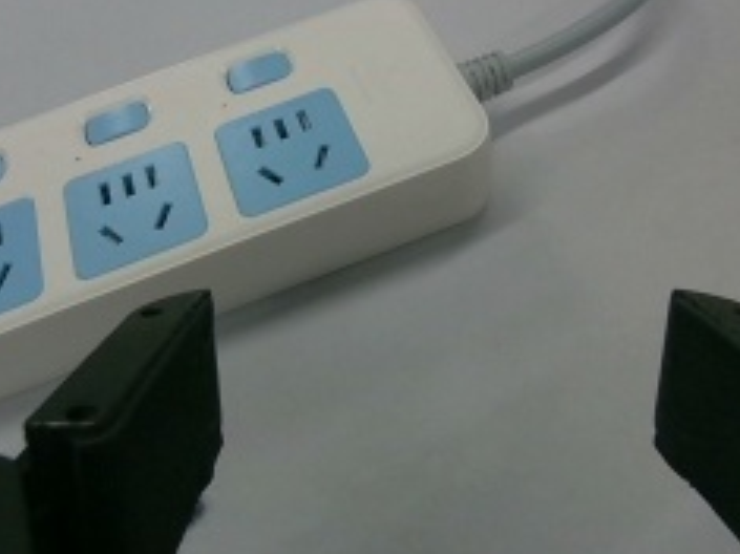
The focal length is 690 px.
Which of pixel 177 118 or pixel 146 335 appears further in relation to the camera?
pixel 177 118

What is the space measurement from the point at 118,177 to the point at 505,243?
106 millimetres

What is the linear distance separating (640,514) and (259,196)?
11.6cm

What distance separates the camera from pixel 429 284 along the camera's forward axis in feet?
0.615

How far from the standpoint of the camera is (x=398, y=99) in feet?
0.597

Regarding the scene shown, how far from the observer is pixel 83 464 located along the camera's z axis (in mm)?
66

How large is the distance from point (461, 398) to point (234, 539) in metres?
0.063

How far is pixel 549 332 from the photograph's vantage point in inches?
6.92

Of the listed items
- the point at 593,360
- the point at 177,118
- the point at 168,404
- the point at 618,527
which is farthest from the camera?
the point at 177,118

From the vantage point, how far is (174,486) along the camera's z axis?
8.1cm

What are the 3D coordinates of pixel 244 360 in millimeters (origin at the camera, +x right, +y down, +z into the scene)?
(-34, 22, 183)

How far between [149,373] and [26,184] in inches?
5.24

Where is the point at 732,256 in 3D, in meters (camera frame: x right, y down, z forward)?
(0.097, -0.005, 0.180)

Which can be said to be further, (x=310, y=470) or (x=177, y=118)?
(x=177, y=118)

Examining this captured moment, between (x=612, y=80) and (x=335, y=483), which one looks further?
(x=612, y=80)

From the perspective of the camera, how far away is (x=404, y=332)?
18.1 cm

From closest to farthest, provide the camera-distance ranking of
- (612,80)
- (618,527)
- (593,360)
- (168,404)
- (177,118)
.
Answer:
(168,404)
(618,527)
(593,360)
(177,118)
(612,80)

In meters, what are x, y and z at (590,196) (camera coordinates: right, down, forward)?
(0.064, -0.023, 0.196)

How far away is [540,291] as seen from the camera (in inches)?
7.17

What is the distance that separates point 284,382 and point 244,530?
38 mm

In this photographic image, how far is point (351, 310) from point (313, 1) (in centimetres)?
13.4

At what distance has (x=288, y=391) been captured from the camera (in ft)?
0.580

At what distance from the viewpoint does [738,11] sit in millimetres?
229
